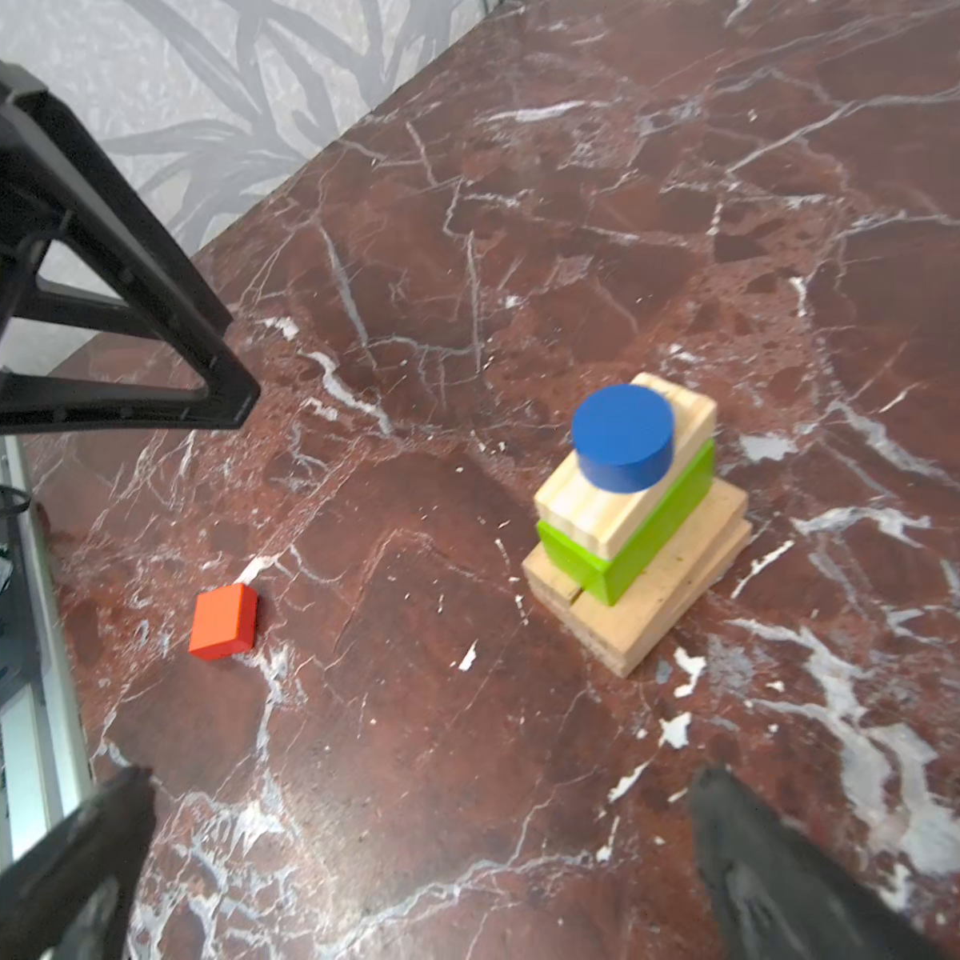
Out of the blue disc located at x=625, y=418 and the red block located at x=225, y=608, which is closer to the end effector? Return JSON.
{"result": "blue disc"}
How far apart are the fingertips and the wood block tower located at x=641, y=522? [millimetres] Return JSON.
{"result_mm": 120}
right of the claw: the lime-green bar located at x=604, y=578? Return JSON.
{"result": true}
